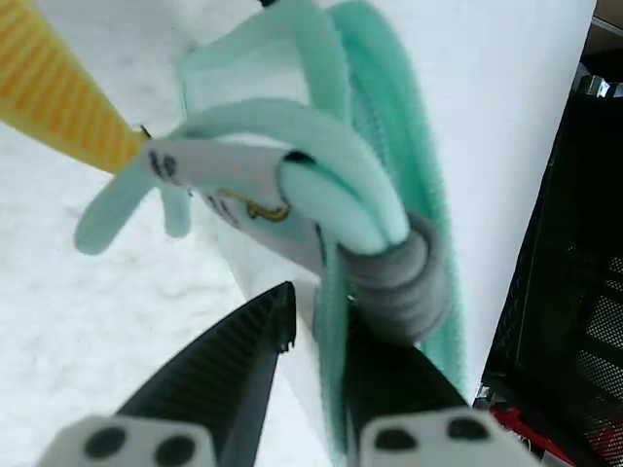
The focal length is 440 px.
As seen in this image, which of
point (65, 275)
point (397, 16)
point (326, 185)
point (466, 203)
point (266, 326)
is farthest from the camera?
point (466, 203)

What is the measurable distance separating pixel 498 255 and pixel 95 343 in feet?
1.334

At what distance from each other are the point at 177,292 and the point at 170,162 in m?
0.214

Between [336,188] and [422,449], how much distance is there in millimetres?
46

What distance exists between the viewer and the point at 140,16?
9.25 inches

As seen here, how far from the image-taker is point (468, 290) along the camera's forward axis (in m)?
0.483

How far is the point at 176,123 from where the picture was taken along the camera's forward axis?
26.1 centimetres

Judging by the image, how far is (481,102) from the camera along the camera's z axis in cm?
40.4

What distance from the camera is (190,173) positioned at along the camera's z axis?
0.307 ft

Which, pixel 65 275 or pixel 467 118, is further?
pixel 467 118

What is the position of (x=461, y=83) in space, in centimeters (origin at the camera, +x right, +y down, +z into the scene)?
(12.1, -13.1, 38.3)

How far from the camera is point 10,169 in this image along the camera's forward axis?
0.222 m

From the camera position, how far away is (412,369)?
0.094 metres

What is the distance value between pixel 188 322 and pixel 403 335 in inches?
9.32

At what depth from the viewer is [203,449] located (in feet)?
0.240

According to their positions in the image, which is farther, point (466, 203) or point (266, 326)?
point (466, 203)

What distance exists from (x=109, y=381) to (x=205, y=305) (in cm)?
7.6

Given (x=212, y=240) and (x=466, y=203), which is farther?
(x=466, y=203)

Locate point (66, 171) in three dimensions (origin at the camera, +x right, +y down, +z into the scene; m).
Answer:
(-0.137, -0.033, 0.237)

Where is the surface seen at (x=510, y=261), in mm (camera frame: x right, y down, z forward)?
(218, 32, 511)

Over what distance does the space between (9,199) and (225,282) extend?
135mm

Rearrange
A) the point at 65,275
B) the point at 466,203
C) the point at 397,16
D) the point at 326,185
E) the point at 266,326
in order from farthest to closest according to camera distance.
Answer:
the point at 466,203 → the point at 397,16 → the point at 65,275 → the point at 266,326 → the point at 326,185

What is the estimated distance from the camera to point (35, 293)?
0.806 feet
